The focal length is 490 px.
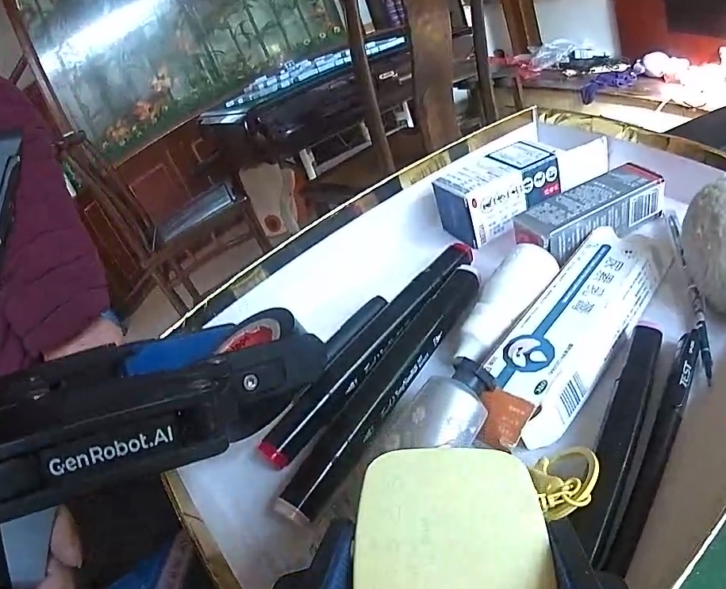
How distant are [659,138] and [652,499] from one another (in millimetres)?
227

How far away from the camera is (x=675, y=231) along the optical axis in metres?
0.23

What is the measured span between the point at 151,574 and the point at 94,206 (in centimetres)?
252.3

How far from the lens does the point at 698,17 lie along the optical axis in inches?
61.55

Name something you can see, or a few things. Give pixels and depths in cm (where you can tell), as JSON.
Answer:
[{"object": "yellow block", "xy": [451, 565], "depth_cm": 8.9}, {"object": "tape", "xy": [258, 331]}]

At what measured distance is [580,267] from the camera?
20.6cm

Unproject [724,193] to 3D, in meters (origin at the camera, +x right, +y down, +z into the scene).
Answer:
(0.144, -0.051, 0.161)

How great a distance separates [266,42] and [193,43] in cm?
44.7

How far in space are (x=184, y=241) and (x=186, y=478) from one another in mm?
1607

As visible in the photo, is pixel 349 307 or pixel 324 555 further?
pixel 349 307

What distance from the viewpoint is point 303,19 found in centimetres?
275.1

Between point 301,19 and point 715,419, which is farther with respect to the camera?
point 301,19

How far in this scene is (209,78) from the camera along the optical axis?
2581 millimetres

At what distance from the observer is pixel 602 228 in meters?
0.23

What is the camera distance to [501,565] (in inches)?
3.42

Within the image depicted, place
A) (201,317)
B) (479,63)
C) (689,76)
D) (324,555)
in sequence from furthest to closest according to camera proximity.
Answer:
(689,76) > (479,63) > (201,317) > (324,555)

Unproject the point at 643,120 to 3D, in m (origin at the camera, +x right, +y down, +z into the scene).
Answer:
(1.109, -0.802, 1.738)

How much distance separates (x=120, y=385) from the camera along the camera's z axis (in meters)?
0.12
